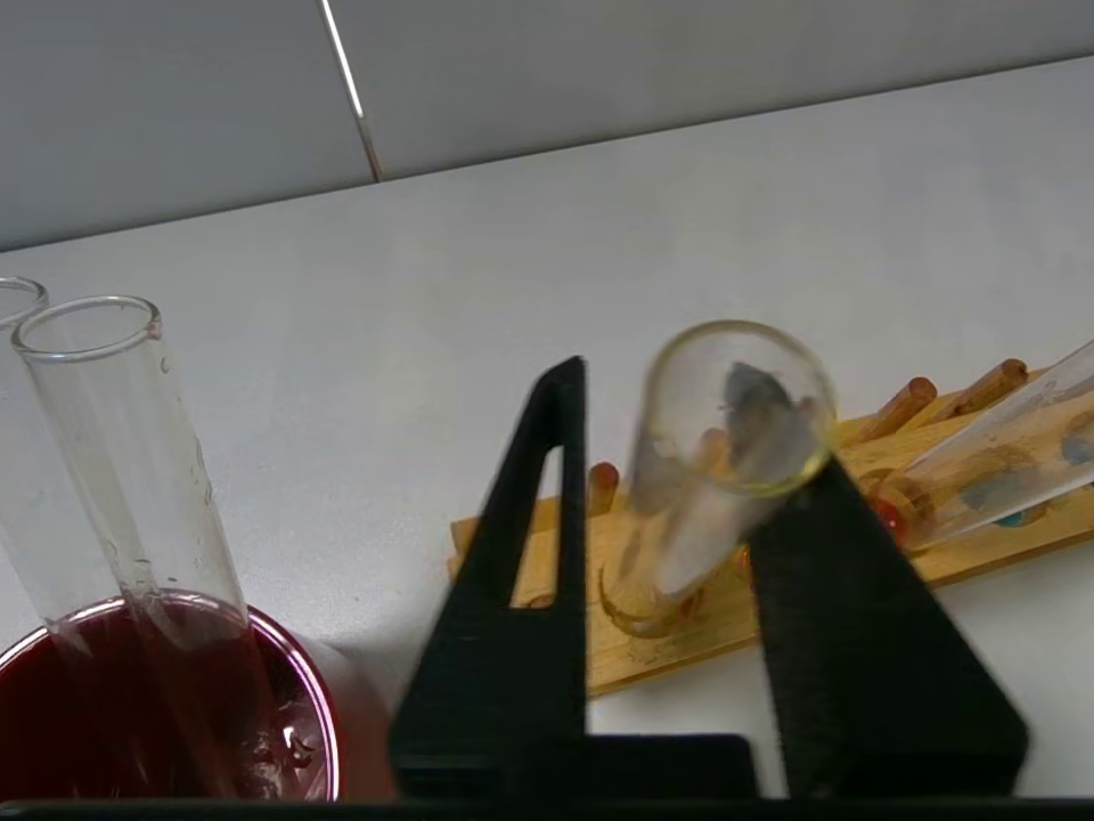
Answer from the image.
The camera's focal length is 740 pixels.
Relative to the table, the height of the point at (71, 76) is 2.7 inches.
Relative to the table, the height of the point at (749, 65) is 1.0 inches.
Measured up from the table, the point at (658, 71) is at 1.2 inches.
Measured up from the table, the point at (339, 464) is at 0.0 inches.
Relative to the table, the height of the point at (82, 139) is 1.7 inches.
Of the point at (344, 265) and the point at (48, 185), the point at (48, 185) is higher.
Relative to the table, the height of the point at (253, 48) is 2.7 inches.
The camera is 9.8 inches above the table.
